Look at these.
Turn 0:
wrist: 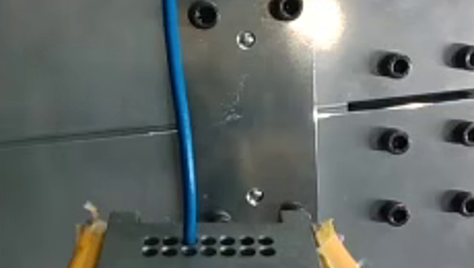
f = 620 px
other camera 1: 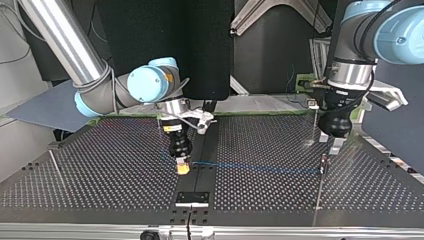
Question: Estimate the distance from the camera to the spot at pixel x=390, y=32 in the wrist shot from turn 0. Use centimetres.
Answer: 24.0

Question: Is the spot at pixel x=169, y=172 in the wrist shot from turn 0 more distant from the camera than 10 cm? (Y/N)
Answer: Y

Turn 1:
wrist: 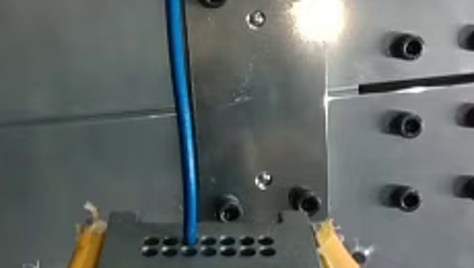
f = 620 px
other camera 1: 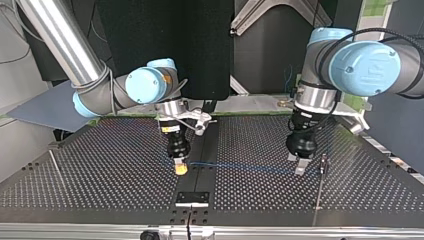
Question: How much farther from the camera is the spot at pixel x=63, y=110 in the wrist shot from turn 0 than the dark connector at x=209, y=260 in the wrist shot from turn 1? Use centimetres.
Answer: 11.1

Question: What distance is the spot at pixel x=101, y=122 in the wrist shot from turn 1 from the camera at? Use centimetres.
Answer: 22.3

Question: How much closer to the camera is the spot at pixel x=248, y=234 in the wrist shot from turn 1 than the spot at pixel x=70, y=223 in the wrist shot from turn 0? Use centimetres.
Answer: 11.1

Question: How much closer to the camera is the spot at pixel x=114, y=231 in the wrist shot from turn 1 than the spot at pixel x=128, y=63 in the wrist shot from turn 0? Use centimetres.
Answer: 10.3

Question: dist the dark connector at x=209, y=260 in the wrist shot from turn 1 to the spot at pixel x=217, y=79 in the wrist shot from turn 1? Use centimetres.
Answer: 11.9

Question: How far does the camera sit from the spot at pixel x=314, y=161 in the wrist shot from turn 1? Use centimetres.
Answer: 23.7

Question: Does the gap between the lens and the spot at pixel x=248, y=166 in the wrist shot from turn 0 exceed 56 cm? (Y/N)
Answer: N

